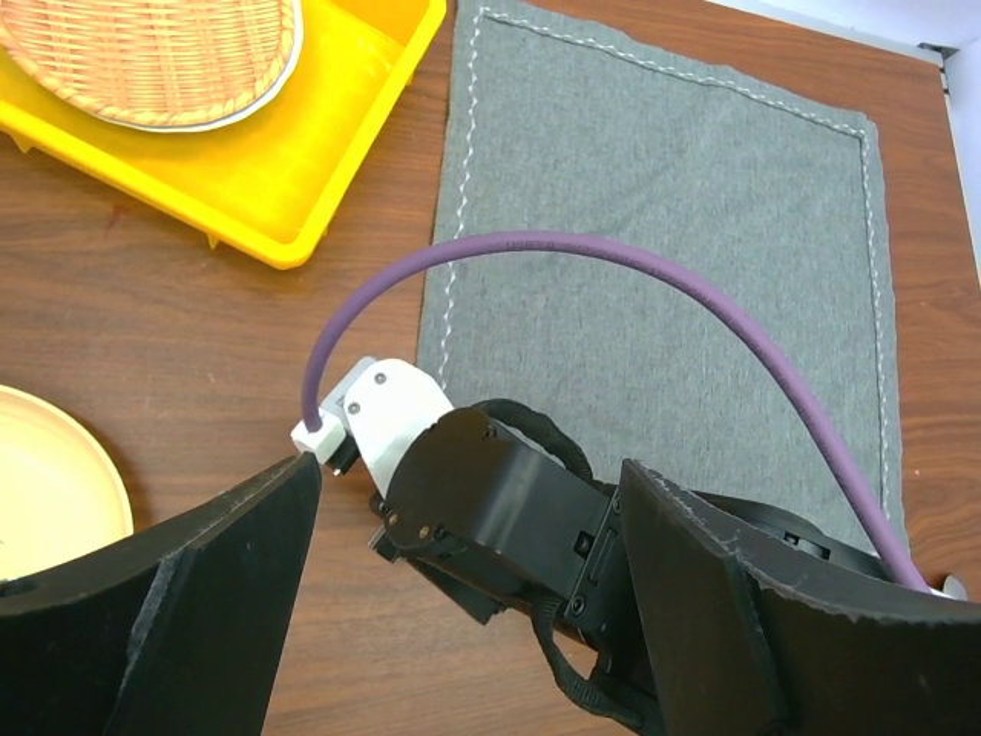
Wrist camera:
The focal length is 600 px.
For alignment with the yellow tray at <261, 183>, the direction of travel is left.
Counting only the direction the gripper points, the yellow tray at <261, 183> is ahead of the jaw tips by 30.9 cm.
The distance from the fingertips to the woven basket at <138, 62> is 39.7 cm.
